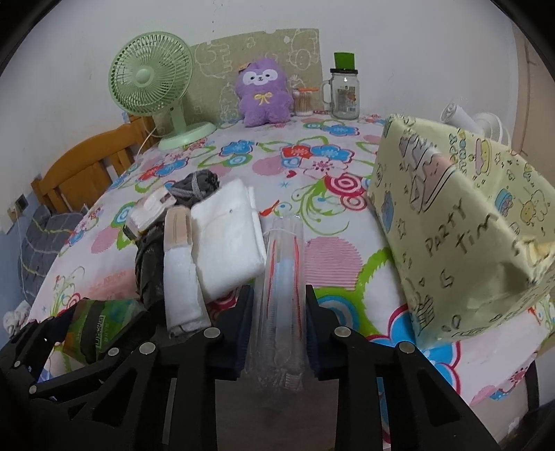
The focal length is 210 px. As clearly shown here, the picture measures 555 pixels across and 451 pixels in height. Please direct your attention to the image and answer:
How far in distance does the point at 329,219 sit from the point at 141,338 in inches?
7.29

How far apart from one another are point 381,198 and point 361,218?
34mm

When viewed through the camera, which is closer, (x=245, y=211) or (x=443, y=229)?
(x=443, y=229)

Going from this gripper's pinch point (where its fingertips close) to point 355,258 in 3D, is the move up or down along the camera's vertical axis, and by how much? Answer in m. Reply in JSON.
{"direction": "up", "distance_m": 0.020}

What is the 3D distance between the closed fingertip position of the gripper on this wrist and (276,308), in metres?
0.020

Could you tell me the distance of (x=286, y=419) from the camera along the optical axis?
3.47 inches

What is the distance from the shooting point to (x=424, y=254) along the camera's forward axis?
0.099 m

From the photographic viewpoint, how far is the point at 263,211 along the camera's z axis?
223mm

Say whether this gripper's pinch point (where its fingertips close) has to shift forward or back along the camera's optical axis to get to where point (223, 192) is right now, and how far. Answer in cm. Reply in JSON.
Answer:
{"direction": "forward", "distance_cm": 3.7}

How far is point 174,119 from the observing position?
465 millimetres

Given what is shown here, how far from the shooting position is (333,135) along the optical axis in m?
0.378

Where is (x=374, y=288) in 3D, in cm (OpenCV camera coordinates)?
(7.3, 3.7, 14.3)

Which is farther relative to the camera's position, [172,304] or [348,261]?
[348,261]

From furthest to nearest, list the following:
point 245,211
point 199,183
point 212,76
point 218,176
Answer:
point 212,76, point 218,176, point 199,183, point 245,211

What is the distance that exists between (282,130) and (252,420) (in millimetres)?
475

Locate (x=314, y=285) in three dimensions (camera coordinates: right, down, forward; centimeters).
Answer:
(2.8, 3.5, 15.3)

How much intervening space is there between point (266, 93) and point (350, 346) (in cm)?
54.2

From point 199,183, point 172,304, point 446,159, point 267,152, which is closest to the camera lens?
point 446,159

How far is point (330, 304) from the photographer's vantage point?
14.0cm

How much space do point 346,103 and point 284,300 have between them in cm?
51.5

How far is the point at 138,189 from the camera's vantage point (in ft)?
1.051

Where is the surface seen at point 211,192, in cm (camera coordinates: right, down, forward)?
(-7.4, -5.2, 23.3)

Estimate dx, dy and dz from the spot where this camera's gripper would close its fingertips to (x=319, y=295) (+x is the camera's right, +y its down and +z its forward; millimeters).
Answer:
(30, 4, 17)

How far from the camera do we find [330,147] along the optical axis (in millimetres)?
328

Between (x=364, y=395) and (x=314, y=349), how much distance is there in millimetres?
31

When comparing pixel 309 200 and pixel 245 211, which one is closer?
pixel 245 211

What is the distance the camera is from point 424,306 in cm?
9.7
